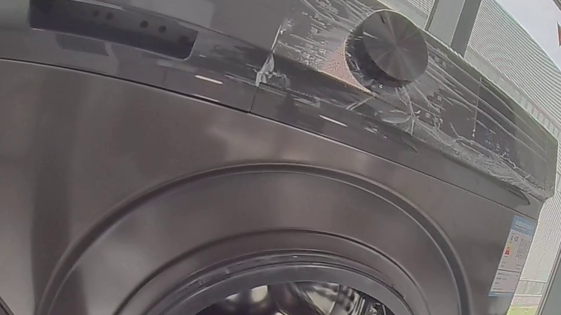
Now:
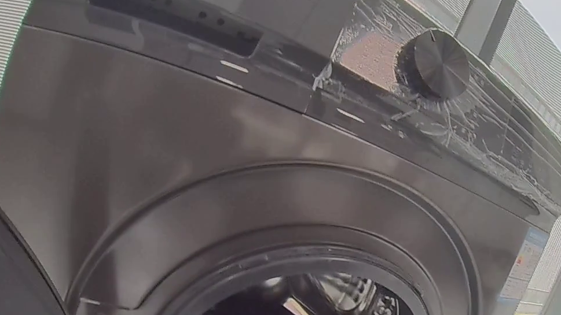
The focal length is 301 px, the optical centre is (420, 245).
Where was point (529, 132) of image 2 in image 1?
[501, 113]
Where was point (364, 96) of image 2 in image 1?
[313, 87]
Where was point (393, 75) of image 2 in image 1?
[344, 62]
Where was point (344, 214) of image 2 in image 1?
[306, 217]
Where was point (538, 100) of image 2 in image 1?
[517, 90]
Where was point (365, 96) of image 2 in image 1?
[315, 87]
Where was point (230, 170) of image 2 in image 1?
[177, 181]
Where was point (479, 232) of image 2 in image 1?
[459, 224]
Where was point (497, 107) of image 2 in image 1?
[463, 88]
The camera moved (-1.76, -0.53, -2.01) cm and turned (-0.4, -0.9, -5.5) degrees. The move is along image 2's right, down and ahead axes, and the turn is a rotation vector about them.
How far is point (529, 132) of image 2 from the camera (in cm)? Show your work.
In image 1: (501, 113)
Lens distortion: too large to triangulate
Estimated depth ≈ 32.0 cm
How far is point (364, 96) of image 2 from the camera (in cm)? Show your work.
In image 1: (313, 87)
Lens distortion: too large to triangulate
Estimated depth ≈ 19.7 cm
